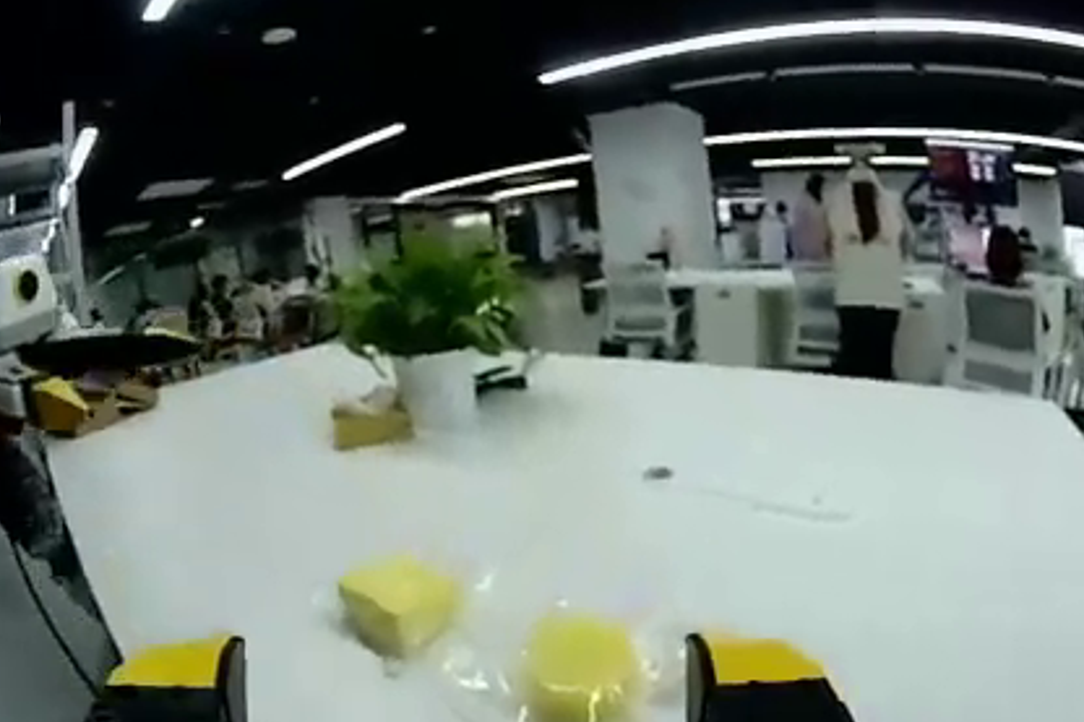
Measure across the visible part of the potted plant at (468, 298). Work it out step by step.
Actual size ≈ 26.4 cm
Endpoints: (394, 363), (510, 262)
Apparent size = √((510 - 394)² + (363 - 262)²) = 154 px
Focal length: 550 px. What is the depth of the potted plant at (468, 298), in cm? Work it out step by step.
Depth = focal length × actual size / apparent size = 550 × 26.4 / 154 = 94.3 cm
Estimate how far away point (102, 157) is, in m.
3.970
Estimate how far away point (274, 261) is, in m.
5.467
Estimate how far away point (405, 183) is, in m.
5.413
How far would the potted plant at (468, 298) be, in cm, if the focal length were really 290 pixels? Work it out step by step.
Depth = focal length × actual size / apparent size = 290 × 26.4 / 154 = 49.7 cm
